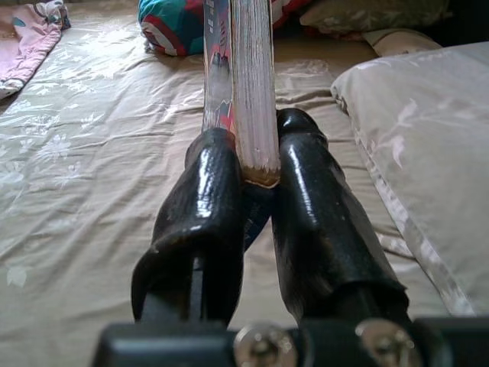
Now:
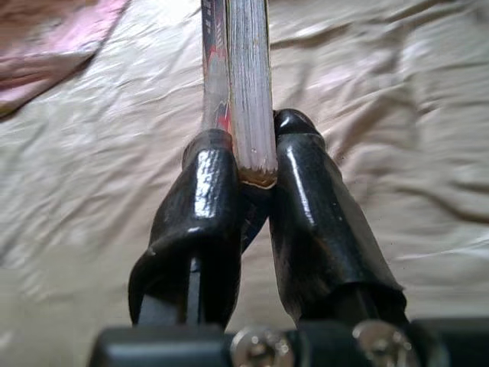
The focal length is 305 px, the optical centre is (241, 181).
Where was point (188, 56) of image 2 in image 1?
[126, 107]
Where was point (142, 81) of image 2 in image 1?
[78, 125]
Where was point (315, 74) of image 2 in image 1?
hidden
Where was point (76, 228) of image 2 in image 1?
[15, 266]
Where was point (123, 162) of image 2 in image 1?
[65, 202]
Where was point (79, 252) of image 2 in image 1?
[22, 290]
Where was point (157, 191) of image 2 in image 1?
[105, 229]
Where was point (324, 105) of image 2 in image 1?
hidden
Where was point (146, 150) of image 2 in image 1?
[89, 191]
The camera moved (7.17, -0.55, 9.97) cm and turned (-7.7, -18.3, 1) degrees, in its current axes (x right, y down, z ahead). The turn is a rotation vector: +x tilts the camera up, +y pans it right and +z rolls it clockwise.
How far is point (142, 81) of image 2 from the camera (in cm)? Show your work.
Same point in image 1: (78, 125)
Lens distortion: small
Without the rotation = (78, 125) rotated by (7.7, 18.3, -1) degrees = (184, 91)
Parallax in x = 184 - 142 = 42 px
Pixels from centre = 184 - 241 = -57 px
Depth = (focal length * move right - pixels from centre * move ahead) / parallax = (305 * 7.17 - (-57) * 9.97) / 42 = (2186.85 - (-568.29)) / 42 = 2755.14 / 42 = 65.6 cm
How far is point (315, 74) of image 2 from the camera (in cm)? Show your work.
Same point in image 1: hidden, so can't triangulate
Depth by eye ~ 50.2 cm
